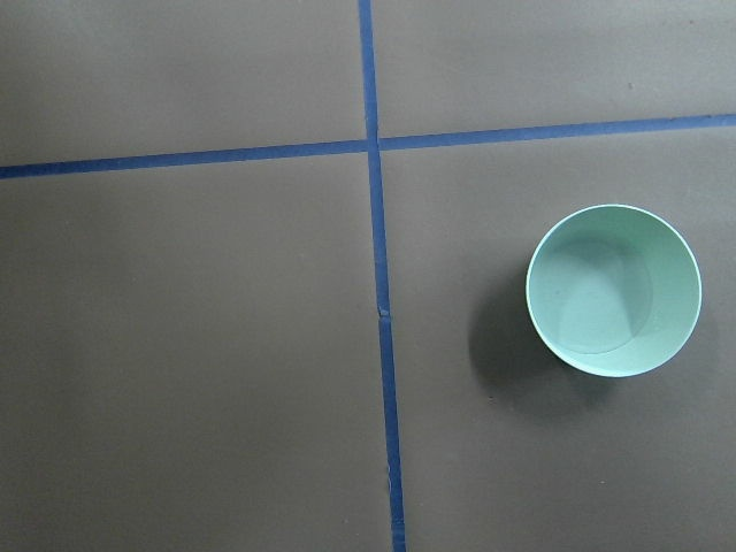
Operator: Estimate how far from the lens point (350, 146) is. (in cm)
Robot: 42.7 cm
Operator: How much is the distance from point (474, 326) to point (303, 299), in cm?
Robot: 13.6 cm
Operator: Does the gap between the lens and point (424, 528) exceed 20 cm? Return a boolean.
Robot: True
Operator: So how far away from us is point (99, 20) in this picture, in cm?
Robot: 43.7 cm
